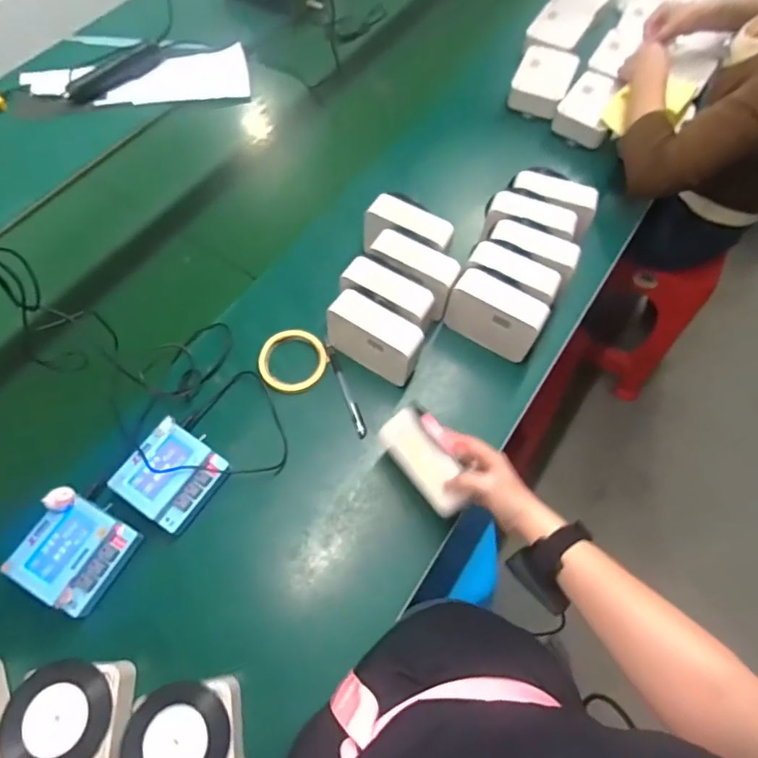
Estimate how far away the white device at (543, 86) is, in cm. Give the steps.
Edge pixels: (555, 49), (527, 115)
True size ≈ 13.4 cm
Apparent size = √((555 − 527)² + (115 − 49)²) = 72 px
Focal length ≈ 490 px
Depth = focal length × true size / apparent size = 490 × 13.4 / 72 = 91.2 cm
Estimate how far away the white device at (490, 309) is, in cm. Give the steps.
Edge pixels: (451, 291), (538, 337)
True size ≈ 13.6 cm
Apparent size = √((538 − 451)² + (337 − 291)²) = 98 px
Depth = focal length × true size / apparent size = 490 × 13.6 / 98 = 68.0 cm
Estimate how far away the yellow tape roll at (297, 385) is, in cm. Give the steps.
Edge pixels: (257, 361), (329, 361)
True size ≈ 10.2 cm
Apparent size = 329 − 257 = 72 px
Depth = focal length × true size / apparent size = 490 × 10.2 / 72 = 69.4 cm
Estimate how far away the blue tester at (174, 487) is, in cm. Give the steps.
Edge pixels: (198, 438), (140, 513)
True size ≈ 11.5 cm
Apparent size = √((198 − 140)² + (513 − 438)²) = 95 px
Depth = focal length × true size / apparent size = 490 × 11.5 / 95 = 59.3 cm
